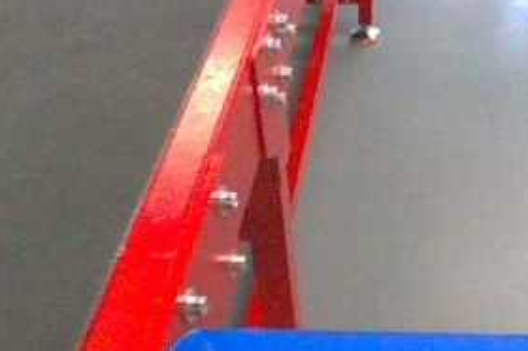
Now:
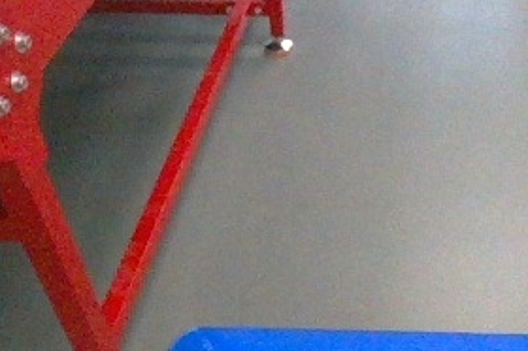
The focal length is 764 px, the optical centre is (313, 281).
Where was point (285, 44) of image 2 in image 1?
[372, 32]
